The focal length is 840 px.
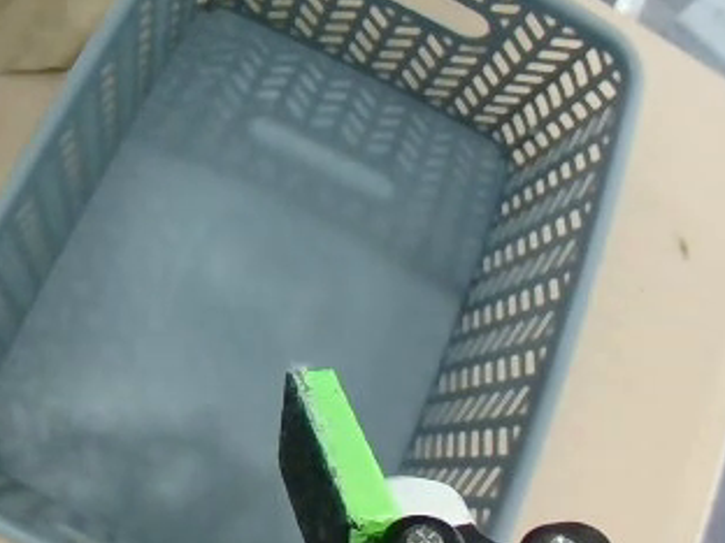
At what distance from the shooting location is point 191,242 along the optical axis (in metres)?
0.41

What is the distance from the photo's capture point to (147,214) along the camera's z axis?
0.41 m

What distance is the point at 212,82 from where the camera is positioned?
1.410ft

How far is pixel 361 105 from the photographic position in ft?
1.46

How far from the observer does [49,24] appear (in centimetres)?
40.4

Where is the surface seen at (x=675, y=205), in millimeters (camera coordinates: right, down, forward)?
(183, -35, 470)

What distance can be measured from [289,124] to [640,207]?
0.20 meters

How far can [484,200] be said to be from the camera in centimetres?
44.5

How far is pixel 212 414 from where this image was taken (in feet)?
1.29

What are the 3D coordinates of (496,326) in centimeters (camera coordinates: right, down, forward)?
(6.0, 2.5, 37.7)

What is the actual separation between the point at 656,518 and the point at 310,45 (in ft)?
1.02

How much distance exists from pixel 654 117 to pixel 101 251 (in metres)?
0.33

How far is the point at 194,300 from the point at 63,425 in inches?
3.46

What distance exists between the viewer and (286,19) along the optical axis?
0.43m

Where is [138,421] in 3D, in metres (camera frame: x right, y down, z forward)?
(-0.104, 0.072, 0.384)

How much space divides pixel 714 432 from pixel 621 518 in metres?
0.07

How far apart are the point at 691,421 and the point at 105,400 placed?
11.98 inches

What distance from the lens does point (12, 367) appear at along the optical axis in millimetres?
372
